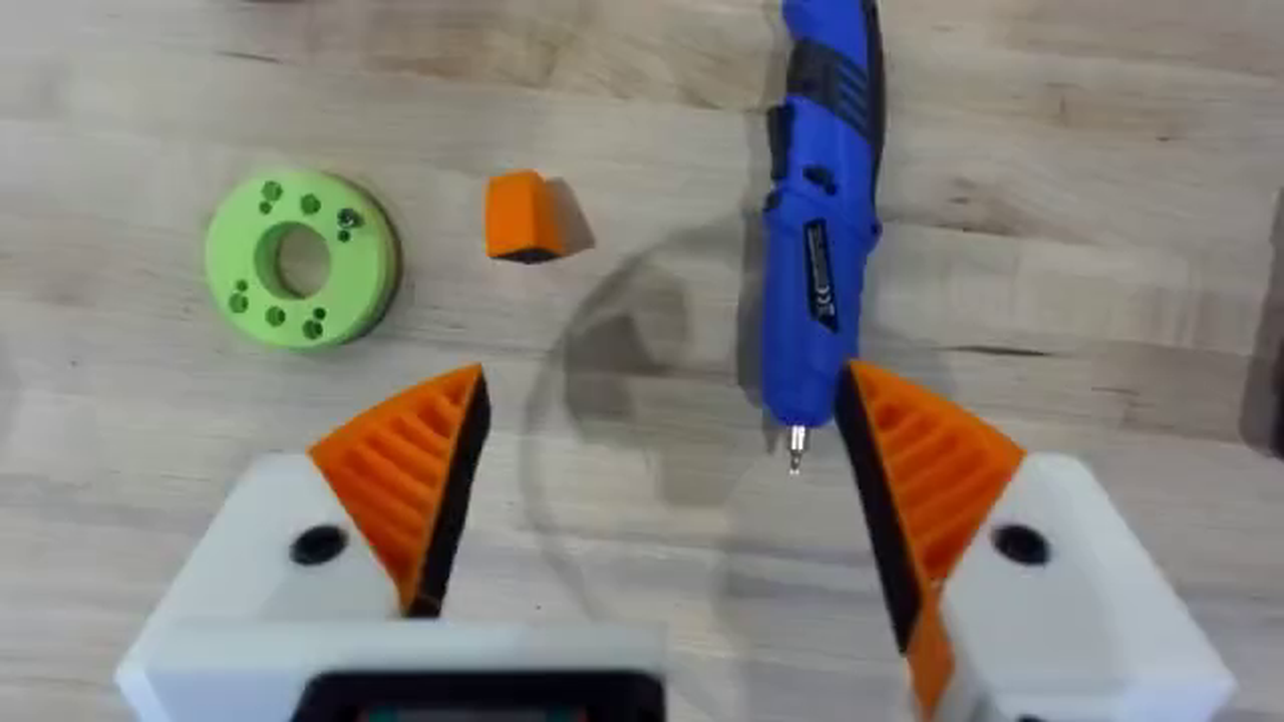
the lime-green plastic disc near (287, 199) width = 3.6 in.
camera-to-blue screwdriver near (827, 123) distance = 13.0 in.
